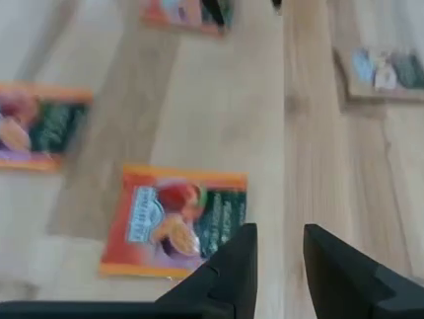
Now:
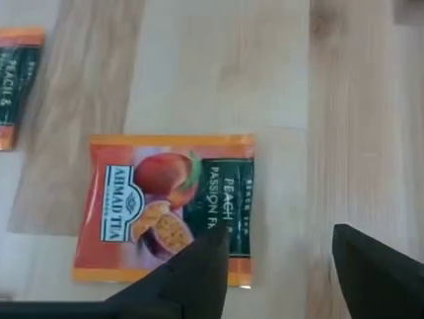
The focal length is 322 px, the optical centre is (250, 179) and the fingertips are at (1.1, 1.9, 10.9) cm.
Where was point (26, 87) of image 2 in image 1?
[72, 130]
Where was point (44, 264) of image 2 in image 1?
[73, 260]
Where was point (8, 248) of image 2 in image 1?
[43, 247]
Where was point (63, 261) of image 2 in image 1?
[90, 258]
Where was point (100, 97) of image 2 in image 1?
[130, 141]
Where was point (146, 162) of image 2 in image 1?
[166, 186]
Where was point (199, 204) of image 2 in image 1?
[205, 219]
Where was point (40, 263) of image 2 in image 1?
[70, 259]
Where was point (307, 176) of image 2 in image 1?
[283, 204]
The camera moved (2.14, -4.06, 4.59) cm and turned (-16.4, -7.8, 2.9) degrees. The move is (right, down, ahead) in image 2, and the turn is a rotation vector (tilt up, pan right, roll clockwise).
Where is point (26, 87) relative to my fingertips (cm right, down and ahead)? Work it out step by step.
Same point in image 1: (72, 130)
Lens distortion: small
Corrected for the turn = (72, 130) rotated by (16.4, 7.8, -2.9) degrees = (109, 44)
Disparity in x = 109 − 26 = 83 px
Pixels from centre = 109 − 250 = -141 px
Depth = (focal length × move right − pixels from centre × move ahead) ÷ disparity = (322 × 2.14 − (-141) × 4.59) ÷ 83 = (689.08 − (-647.19)) ÷ 83 = 1336.27 ÷ 83 = 16.1 cm
Right of the camera ≈ -11.4 cm
Down from the camera ≈ -4.7 cm
From the fingertips = (right, down, depth) − fingertips = (-11.4, -4.7, 16.1) − (1.1, 1.9, 10.9) = (-12.5, -6.6, 5.2) cm
Would the fingertips close on that exact spot? no
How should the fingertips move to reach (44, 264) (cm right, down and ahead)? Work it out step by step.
Same point in image 1: (73, 260)
Lens distortion: small
Corrected for the turn = (73, 260) rotated by (16.4, 7.8, -2.9) degrees = (133, 171)
Disparity in y = 171 − 264 = -93 px
Pixels from centre = 171 − 179 = -8 px
Depth = (focal length × move down − pixels from centre × move ahead) ÷ disparity = (322 × (-4.06) − (-8) × 4.59) ÷ (-93) = (-1307.32 − (-36.72)) ÷ (-93) = -1270.6 ÷ (-93) = 13.7 cm
Right of the camera = (x − centre x) × depth ÷ focal length = (44 − 250) × 13.7 ÷ 322 = -8.8 cm
Down from the camera = (y − centre y) × depth ÷ focal length = (264 − 179) × 13.7 ÷ 322 = 3.6 cm
From the fingertips = (right, down, depth) − fingertips = (-8.8, 3.6, 13.7) − (1.1, 1.9, 10.9) = (-9.9, 1.7, 2.8) cm
Would the fingertips close on that exact spot? no
